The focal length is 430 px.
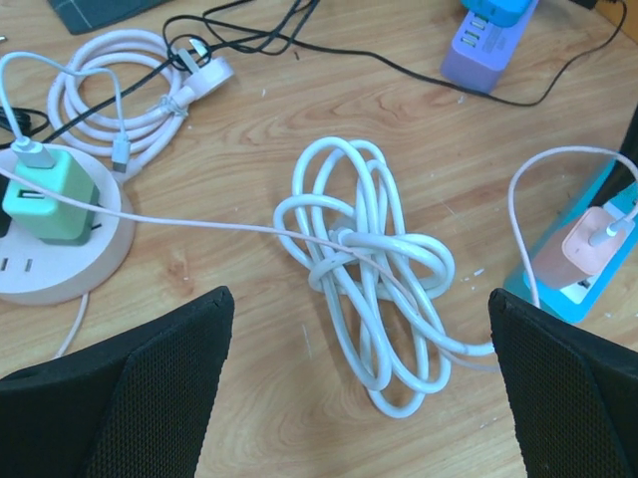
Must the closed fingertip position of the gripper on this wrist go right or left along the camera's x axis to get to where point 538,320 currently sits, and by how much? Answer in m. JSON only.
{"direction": "right", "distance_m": 0.043}

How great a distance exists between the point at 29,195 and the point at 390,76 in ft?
0.893

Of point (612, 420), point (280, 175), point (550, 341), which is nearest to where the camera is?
point (612, 420)

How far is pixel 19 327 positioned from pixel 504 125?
38.0 cm

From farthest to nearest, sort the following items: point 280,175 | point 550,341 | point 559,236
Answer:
point 280,175
point 559,236
point 550,341

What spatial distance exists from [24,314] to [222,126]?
0.599 feet

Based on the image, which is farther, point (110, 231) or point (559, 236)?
point (110, 231)

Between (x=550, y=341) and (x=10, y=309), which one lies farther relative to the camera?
(x=10, y=309)

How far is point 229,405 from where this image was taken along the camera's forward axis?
0.888 feet

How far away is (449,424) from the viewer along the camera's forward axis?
26.7 centimetres

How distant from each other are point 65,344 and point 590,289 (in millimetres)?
339

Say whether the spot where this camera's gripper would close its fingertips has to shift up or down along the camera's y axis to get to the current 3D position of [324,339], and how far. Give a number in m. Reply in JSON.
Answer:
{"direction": "down", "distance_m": 0.046}

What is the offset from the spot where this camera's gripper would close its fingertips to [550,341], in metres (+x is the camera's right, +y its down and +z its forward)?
(0.041, 0.004, -0.052)

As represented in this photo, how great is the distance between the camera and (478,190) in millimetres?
327

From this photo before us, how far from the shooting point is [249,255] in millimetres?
305

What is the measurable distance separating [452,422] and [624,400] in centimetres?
22.2

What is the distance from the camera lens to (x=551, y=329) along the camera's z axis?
3.94 inches

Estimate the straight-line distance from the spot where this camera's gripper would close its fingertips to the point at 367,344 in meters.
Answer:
0.133

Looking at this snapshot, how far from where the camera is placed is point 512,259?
1.009 ft

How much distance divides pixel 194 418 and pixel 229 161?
9.25 inches

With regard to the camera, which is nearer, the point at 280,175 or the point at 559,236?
the point at 559,236

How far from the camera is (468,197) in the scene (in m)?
0.325

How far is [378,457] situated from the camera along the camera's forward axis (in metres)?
0.261

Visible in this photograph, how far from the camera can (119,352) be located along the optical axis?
0.310 ft

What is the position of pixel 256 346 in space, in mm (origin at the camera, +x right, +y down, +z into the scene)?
(-40, 69, 283)

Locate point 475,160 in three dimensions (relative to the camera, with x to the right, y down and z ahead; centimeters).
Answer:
(12.6, -6.3, 33.7)

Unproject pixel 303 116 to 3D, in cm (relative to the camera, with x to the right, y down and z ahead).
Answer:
(-1.1, -9.8, 34.7)
